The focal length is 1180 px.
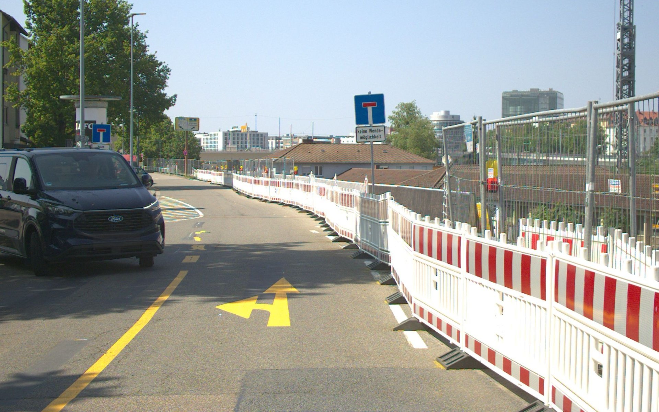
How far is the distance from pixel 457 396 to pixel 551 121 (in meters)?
2.58

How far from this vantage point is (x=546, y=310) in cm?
729

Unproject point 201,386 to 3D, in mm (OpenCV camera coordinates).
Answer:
(-919, 1342, 8620)

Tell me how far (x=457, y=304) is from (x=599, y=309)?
3.72m

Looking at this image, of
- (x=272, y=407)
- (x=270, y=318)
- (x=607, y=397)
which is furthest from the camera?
(x=270, y=318)

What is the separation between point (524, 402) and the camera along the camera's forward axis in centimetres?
793

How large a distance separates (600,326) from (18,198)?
1458 centimetres

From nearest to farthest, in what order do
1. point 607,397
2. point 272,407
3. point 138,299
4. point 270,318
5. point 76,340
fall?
point 607,397 < point 272,407 < point 76,340 < point 270,318 < point 138,299

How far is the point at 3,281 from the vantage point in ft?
58.0

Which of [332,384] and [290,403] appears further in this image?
[332,384]

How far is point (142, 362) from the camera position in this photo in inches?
381

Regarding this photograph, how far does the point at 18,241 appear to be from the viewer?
63.0 feet

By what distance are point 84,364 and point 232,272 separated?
7719mm

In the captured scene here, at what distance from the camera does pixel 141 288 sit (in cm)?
1552

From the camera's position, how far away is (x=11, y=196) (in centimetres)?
1954

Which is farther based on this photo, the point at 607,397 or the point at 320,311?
the point at 320,311

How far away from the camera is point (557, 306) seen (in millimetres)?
7036

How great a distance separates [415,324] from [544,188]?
2012 mm

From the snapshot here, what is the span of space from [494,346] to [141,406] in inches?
101

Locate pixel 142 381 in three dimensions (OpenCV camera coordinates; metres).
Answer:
(-1.38, 1.34, 8.80)

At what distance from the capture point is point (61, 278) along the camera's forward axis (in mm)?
17701

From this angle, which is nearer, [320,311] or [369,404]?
[369,404]

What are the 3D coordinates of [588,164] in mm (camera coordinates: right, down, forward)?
(1868, -265, 8403)
